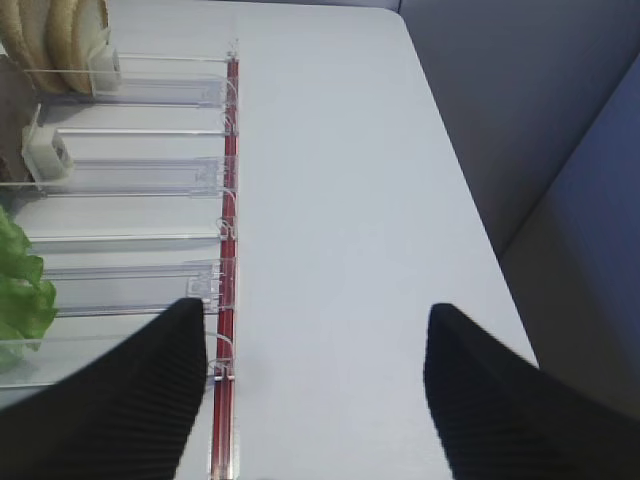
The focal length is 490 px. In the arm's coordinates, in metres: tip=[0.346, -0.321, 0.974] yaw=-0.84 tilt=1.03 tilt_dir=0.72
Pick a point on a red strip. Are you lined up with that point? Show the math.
Red strip: at (228, 260)
Going straight down, the gripper lands at: (309, 474)
Gap right in the image ≈ -0.061 m
Gap up in the image ≈ 0.136 m
Image right, in the arm's axes = (cos(yaw), sin(yaw)) = (cos(-0.84), sin(-0.84)) = (0.667, -0.745)
Image up, in the arm's axes = (-sin(yaw), cos(yaw)) = (0.745, 0.667)
Move = gap right × image right + gap up × image up = -0.061 × (0.667, -0.745) + 0.136 × (0.745, 0.667) = (0.061, 0.136) m
Target = tip + move = (0.346, -0.321) + (0.061, 0.136) = (0.407, -0.185) m
Length of the move = √(0.061² + 0.136²) = 0.149 m
Lined up (within 0.02 m)? 0.149 ≥ 0.02, so no
